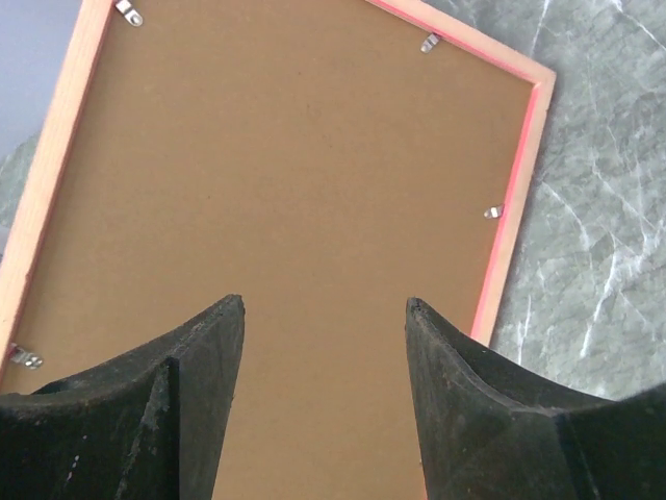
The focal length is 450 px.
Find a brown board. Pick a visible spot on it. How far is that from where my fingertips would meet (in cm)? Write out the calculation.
Where the fingertips would meet: at (322, 304), depth: about 14.9 cm
Brown board: at (306, 156), depth: about 31.2 cm
Ahead = object depth - fingertip depth = 31.2 - 14.9 = 16.3 cm
Right of the fingertips: about -1.8 cm
Down from the fingertips: about -8.1 cm
Distance = sqrt(ahead^2 + right^2 + down^2) = sqrt(16.3^2 + (-1.8)^2 + (-8.1)^2) = 18.3 cm
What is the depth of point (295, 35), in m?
0.31
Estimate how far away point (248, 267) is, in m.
0.30
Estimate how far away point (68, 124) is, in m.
0.26
